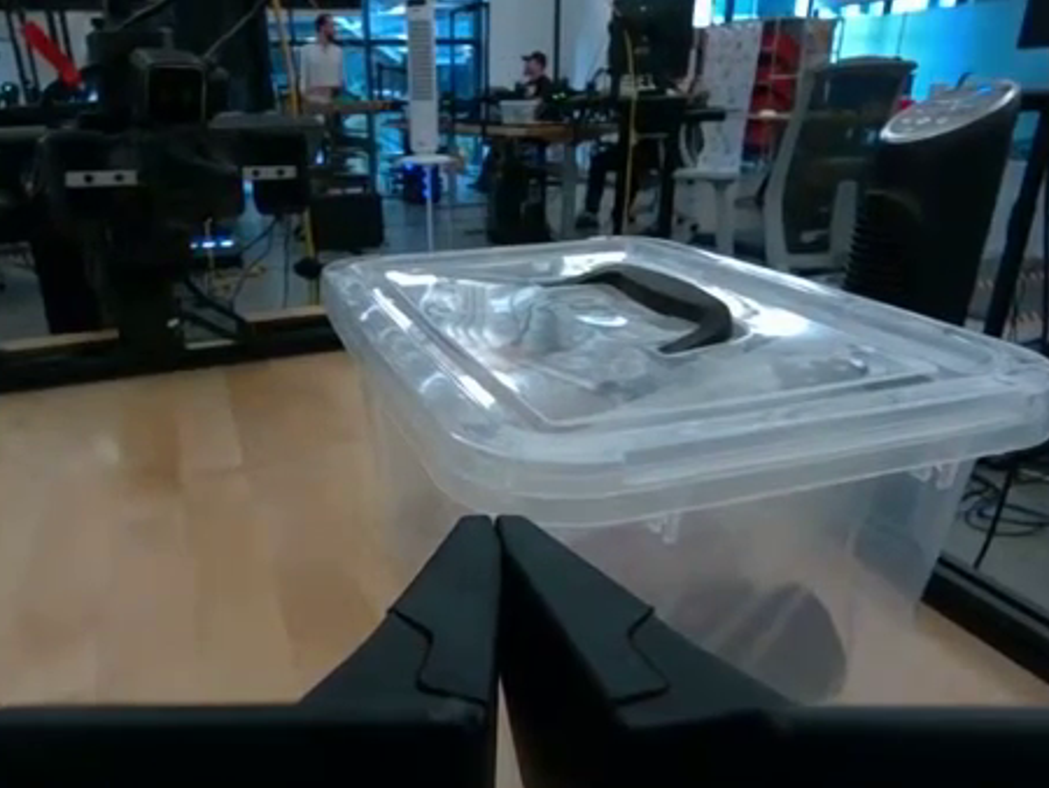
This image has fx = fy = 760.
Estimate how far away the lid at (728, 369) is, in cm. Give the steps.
True span ≈ 20.6 cm
Edges: (382, 399), (1009, 345)
Apparent span = √((1009 - 382)² + (399 - 345)²) = 629 px
Depth = focal length × true span / apparent span = 760 × 20.6 / 629 = 24.9 cm
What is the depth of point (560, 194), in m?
5.163
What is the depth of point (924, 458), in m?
0.211
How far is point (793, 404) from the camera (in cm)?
21.0
